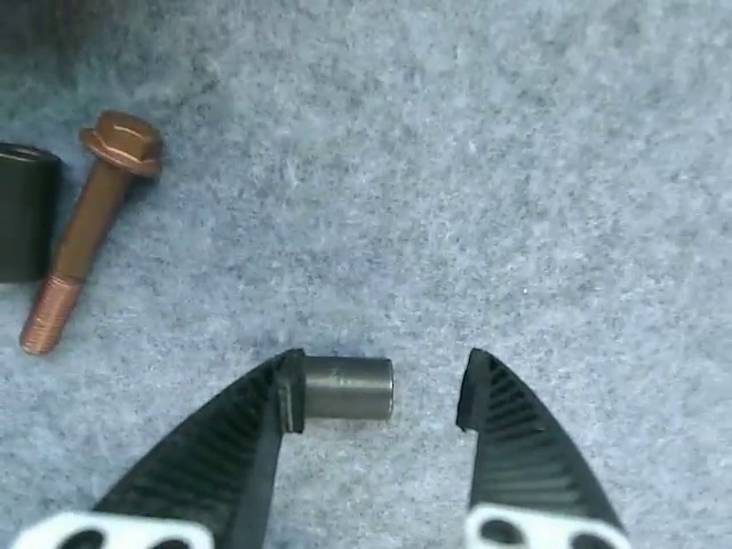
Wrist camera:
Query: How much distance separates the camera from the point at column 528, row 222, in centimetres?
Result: 14.7 centimetres
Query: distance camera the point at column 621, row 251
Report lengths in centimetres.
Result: 14.8 centimetres
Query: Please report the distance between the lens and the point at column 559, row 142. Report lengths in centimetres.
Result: 14.1 centimetres
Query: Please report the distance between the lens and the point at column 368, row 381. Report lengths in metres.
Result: 0.143 metres
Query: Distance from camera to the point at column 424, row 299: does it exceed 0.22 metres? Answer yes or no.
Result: No
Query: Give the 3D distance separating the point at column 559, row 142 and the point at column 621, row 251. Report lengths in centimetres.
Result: 3.7 centimetres
